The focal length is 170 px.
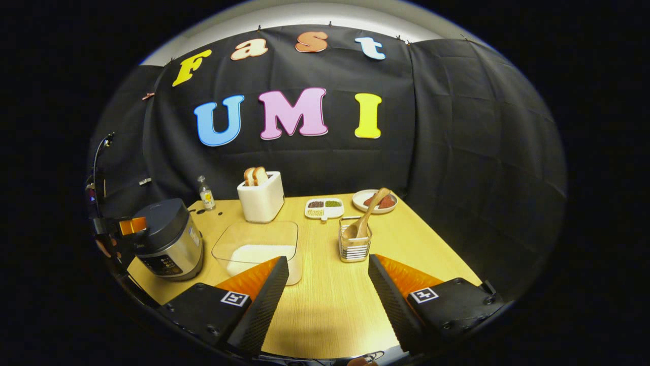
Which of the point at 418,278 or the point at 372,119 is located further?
the point at 372,119

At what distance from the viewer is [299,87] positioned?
715 mm

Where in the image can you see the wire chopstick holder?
(353, 246)

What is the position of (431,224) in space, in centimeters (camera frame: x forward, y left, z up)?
(92.2, -72.3, -29.2)

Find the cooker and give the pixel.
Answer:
[170,241]

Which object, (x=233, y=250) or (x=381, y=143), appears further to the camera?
(x=381, y=143)

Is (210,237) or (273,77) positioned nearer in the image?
(210,237)

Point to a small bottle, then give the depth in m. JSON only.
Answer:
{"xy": [204, 193], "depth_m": 0.607}

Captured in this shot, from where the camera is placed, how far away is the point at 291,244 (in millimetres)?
435

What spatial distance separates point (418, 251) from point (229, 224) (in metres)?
0.684

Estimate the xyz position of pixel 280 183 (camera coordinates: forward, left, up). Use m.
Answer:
(0.693, 0.204, 0.016)

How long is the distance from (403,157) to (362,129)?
364 millimetres

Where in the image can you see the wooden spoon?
[368,207]

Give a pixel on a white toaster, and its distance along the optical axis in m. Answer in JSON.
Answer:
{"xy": [261, 201], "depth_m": 0.542}

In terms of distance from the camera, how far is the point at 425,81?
29.96 inches

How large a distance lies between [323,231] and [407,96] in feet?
3.596

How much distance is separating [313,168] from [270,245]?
559 mm

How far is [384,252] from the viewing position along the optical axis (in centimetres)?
40.9

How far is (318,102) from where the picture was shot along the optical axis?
76.9 centimetres

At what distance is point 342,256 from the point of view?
0.388 meters

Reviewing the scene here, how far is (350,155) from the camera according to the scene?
90.8cm

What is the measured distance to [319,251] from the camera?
0.432 m
